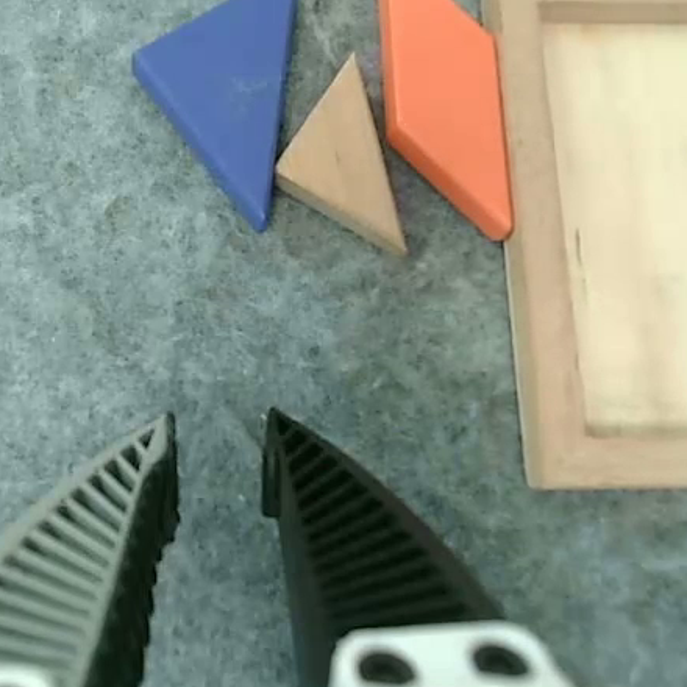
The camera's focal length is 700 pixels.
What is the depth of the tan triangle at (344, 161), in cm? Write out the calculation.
Actual span ≈ 2.4 cm
Opposite edges: (277, 179), (381, 152)
Apparent span = √((381 − 277)² + (179 − 152)²) = 107 px
Depth = focal length × actual span / apparent span = 700 × 2.4 / 107 = 15.7 cm
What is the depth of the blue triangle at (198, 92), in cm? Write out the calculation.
Actual span ≈ 3.2 cm
Opposite edges: (140, 85), (283, 103)
Apparent span = √((283 − 140)² + (103 − 85)²) = 144 px
Depth = focal length × actual span / apparent span = 700 × 3.2 / 144 = 15.6 cm
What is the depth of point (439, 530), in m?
0.148
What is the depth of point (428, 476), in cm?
14.9
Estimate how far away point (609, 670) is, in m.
0.142
